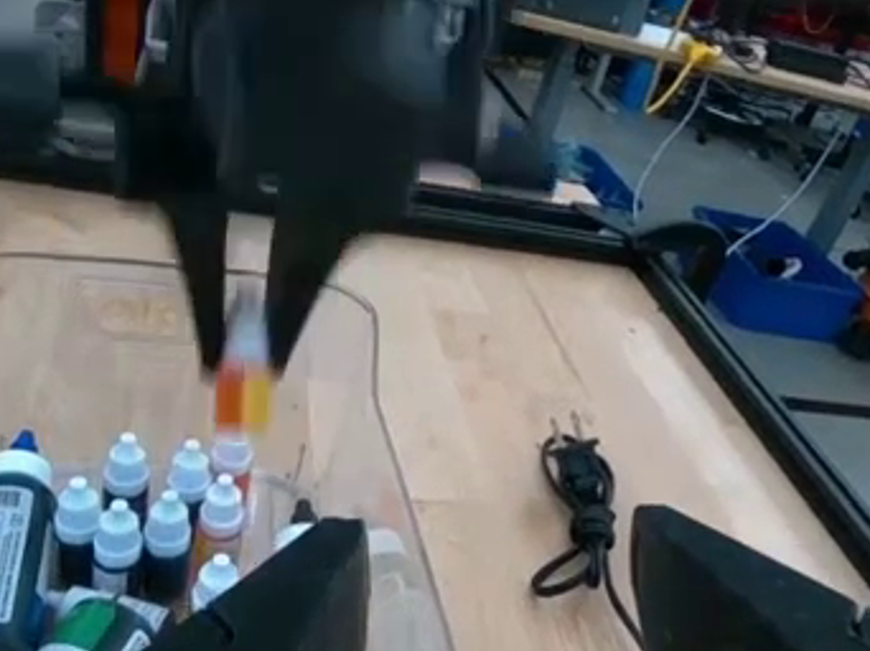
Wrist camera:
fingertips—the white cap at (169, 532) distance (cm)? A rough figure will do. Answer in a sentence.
Measured at the fingertips, my distance to the white cap at (169, 532) is 24 cm.
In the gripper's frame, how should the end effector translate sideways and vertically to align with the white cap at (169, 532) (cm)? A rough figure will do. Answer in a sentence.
In the gripper frame, pointing the fingers straight at the white cap at (169, 532) calls for a shift of 11 cm left and 10 cm down.
